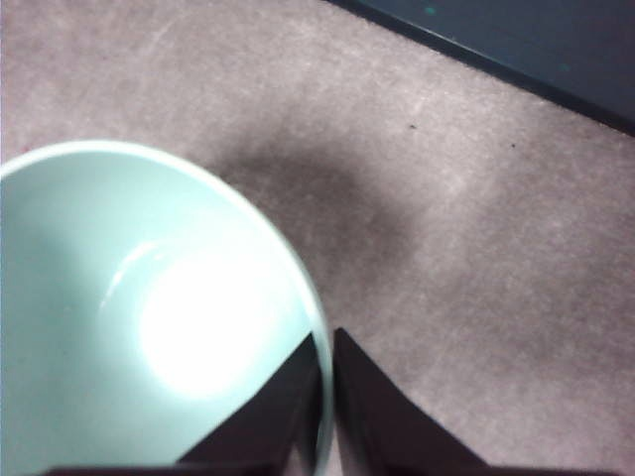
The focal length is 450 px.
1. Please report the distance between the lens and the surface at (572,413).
approximately 14.2 cm
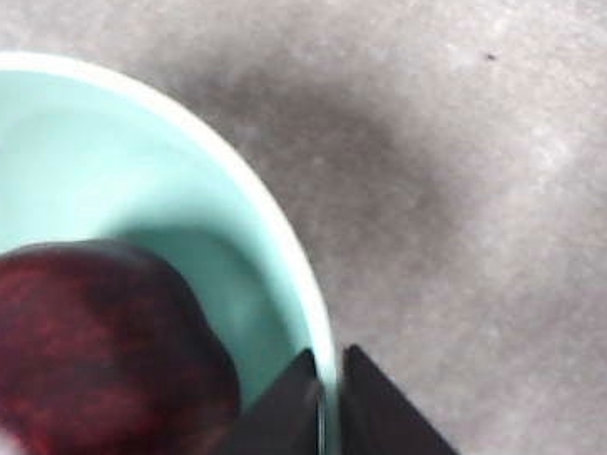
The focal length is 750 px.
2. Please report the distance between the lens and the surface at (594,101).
approximately 15.8 cm
